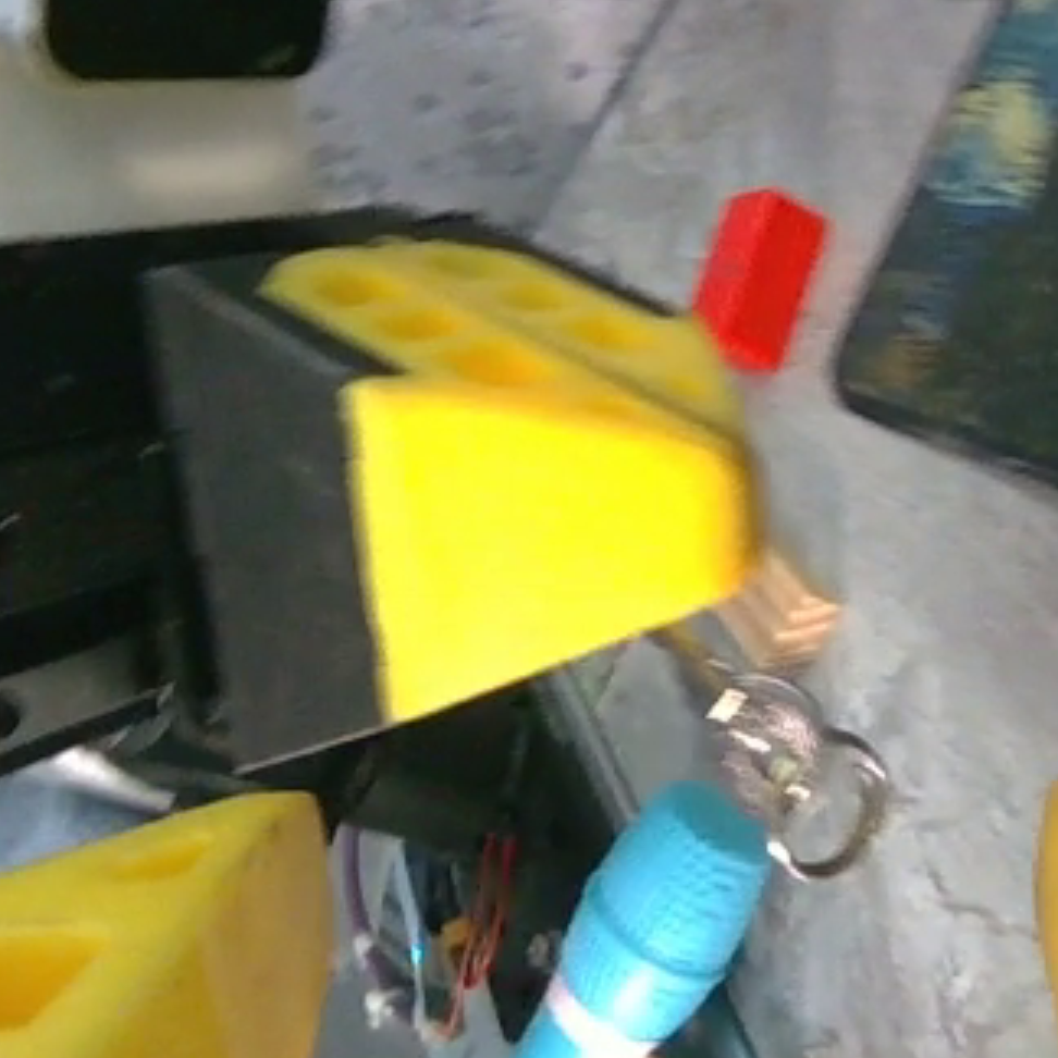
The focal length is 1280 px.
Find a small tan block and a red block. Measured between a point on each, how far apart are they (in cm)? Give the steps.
Small tan block: at (788, 618), depth ≈ 38.0 cm
Red block: at (762, 272), depth ≈ 45.7 cm
Gap across the image ≈ 10.9 cm
Depth gap = 45.7 − 38.0 = 7.7 cm
Total distance = √(gap across the image² + depth gap²) = √(10.9² + 7.7²) = 13.3 cm
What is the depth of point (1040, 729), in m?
0.311
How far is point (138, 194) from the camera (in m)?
0.170
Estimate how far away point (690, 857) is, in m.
0.337
